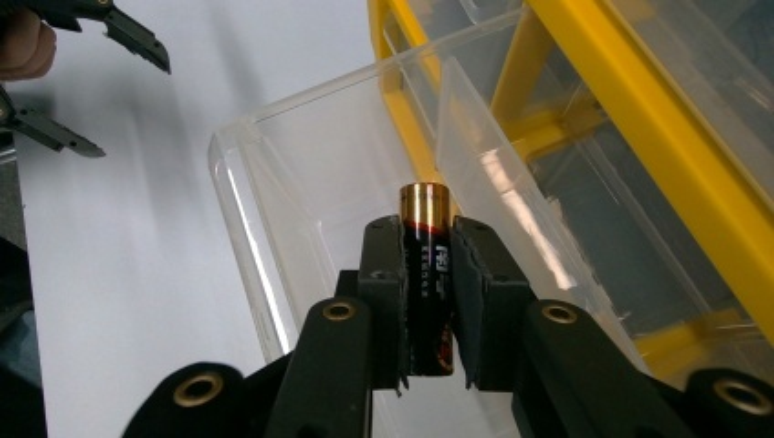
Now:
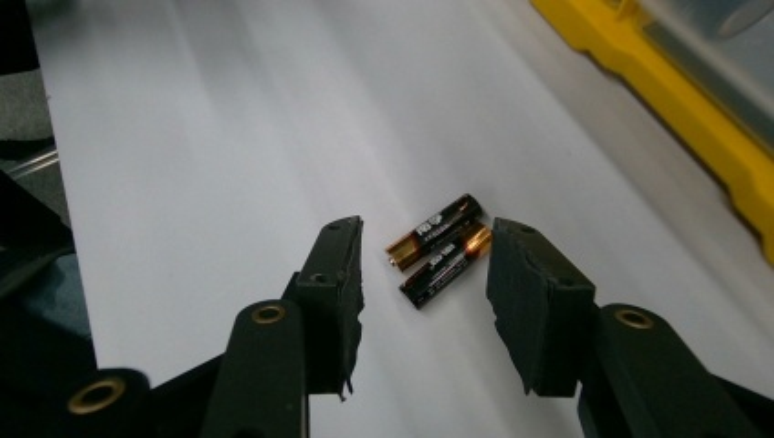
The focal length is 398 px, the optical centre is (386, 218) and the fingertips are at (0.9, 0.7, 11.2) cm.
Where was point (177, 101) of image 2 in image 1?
[132, 216]
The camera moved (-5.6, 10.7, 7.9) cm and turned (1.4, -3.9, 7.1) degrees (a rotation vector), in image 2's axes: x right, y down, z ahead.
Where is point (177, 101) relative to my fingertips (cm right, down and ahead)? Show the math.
Match in image 1: (132, 216)
Lens distortion: small
Without the rotation = (132, 216) rotated by (-1.4, 3.9, -7.1) degrees = (170, 254)
Parallax in y = 254 - 101 = 153 px
Pixels from centre = 254 - 218 = 36 px
Depth = (focal length * move down - pixels from centre * move ahead) / parallax = (398 * 10.7 - 36 * 7.9) / 153 = (4258.6 - 284.4) / 153 = 3974.2 / 153 = 26.0 cm
Right of the camera ~ -13.7 cm
Down from the camera ~ -7.8 cm
From the fingertips = (right, down, depth) - fingertips = (-13.7, -7.8, 26.0) - (0.9, 0.7, 11.2) = (-14.6, -8.5, 14.8) cm
Is that point where the fingertips would close? no
